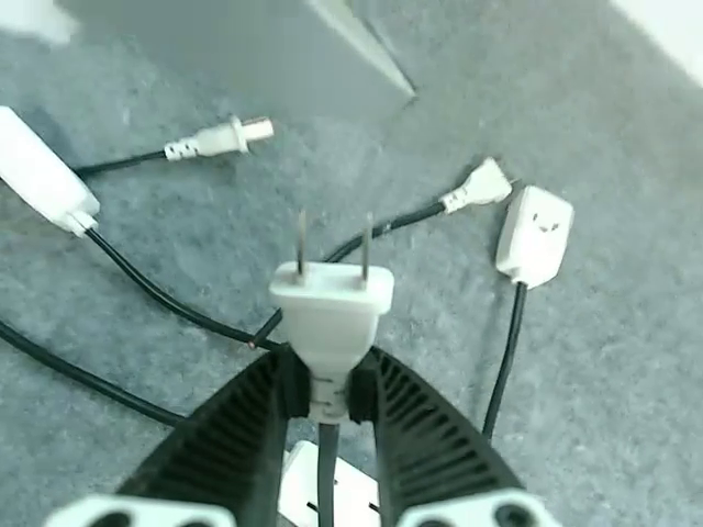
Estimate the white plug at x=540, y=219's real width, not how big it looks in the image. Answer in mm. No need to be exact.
32
